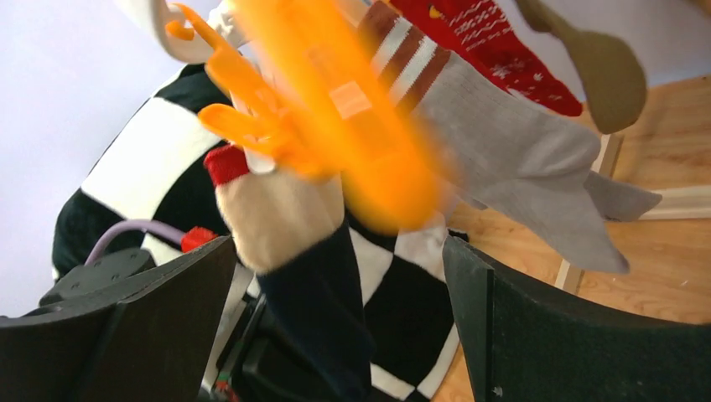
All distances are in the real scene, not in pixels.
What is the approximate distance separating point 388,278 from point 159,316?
17.14 inches

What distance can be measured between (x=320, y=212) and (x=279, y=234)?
2.4 cm

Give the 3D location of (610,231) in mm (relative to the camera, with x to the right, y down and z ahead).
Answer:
(330, 42, 455)

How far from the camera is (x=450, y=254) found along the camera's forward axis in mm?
140

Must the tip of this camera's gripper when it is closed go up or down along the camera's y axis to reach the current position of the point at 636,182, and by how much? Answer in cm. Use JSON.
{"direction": "up", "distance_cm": 4.1}

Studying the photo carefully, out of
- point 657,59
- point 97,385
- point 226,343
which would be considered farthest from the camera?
point 657,59

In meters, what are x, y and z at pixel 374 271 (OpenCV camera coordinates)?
(0.031, 0.102, 0.503)

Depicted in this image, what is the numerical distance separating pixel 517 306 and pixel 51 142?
2.318 feet

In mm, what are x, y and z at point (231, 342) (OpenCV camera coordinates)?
(-79, 95, 236)

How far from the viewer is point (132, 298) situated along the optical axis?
0.274ft

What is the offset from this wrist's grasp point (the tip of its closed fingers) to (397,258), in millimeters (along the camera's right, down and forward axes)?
(71, 66, 372)

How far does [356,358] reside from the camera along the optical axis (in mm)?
196

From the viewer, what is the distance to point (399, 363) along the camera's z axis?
516mm

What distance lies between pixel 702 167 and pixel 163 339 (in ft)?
1.826

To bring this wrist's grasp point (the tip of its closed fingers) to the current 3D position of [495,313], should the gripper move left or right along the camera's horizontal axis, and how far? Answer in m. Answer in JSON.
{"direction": "right", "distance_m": 0.044}

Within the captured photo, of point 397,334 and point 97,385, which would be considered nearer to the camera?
point 97,385

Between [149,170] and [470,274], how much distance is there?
1.536ft

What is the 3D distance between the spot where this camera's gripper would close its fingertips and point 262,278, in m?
0.057

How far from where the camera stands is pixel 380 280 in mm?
504

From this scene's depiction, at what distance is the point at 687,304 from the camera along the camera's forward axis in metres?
0.351

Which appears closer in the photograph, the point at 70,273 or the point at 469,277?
the point at 469,277

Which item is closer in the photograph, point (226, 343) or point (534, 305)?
point (534, 305)

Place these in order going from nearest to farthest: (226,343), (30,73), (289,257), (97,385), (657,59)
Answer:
(97,385) → (289,257) → (226,343) → (657,59) → (30,73)

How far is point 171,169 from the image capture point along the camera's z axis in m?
0.467

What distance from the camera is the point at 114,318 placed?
0.075 meters

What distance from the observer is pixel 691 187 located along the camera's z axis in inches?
16.04

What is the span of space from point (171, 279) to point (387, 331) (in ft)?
1.479
